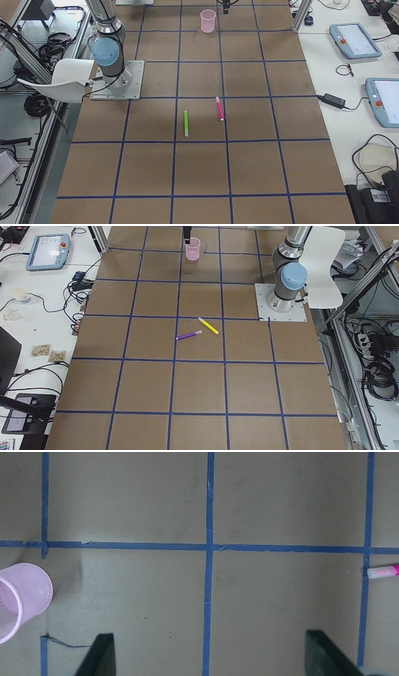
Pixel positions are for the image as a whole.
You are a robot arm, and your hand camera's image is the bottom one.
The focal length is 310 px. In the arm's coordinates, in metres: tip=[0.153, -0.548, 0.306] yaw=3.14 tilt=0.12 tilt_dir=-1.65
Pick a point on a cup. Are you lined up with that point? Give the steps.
Cup: pixel (4, 601)
Spot straight below the gripper: (191, 567)
Offset right in the picture ≈ -0.279 m
Offset up in the picture ≈ -0.043 m
Picture right, in the arm's axes = (cos(yaw), sin(yaw)) = (cos(3.14), sin(3.14)) = (-1.000, 0.002)
Picture up, in the arm's axes = (-sin(yaw), cos(yaw)) = (-0.002, -1.000)
Move = offset right × picture right + offset up × picture up = -0.279 × (-1.000, 0.002) + (-0.043) × (-0.002, -1.000) = (0.279, 0.042) m
Target = tip + move = (0.153, -0.548) + (0.279, 0.042) = (0.432, -0.506) m
Distance to move = √(0.279² + 0.042²) = 0.282 m
Lined up (within 0.02 m)? 0.282 ≥ 0.02, so no
